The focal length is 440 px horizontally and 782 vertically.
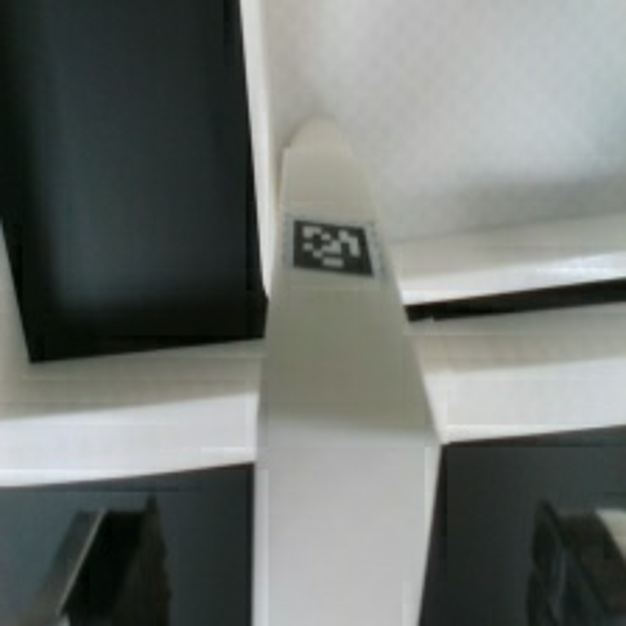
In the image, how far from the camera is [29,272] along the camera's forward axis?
0.21 meters

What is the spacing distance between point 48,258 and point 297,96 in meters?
0.13

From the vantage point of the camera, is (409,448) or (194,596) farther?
(194,596)

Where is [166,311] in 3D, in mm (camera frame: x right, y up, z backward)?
(-74, -1, -218)

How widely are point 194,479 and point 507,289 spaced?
168mm

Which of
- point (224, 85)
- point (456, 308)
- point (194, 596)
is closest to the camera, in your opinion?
point (224, 85)

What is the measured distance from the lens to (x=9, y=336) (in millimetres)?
208

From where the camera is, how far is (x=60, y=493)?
0.796 feet

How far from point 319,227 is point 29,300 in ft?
0.55

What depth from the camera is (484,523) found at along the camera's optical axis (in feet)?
0.84

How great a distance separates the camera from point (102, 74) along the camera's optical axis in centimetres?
18.9

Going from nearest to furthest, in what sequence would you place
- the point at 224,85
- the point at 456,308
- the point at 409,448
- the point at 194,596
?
the point at 409,448 → the point at 224,85 → the point at 456,308 → the point at 194,596

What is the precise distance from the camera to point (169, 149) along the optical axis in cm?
19.8

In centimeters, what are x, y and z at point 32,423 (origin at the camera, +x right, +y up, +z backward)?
(-12.6, -2.9, -19.6)

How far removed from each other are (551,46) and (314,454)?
171 millimetres

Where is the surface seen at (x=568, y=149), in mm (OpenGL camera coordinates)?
(114, 40, -201)

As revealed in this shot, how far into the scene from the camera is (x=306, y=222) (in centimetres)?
12.5

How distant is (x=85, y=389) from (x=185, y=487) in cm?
6.2

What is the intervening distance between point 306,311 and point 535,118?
0.489 feet

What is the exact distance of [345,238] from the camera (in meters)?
0.12

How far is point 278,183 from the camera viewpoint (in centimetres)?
19.6

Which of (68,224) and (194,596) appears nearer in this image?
(68,224)

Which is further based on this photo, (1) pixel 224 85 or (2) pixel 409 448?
(1) pixel 224 85
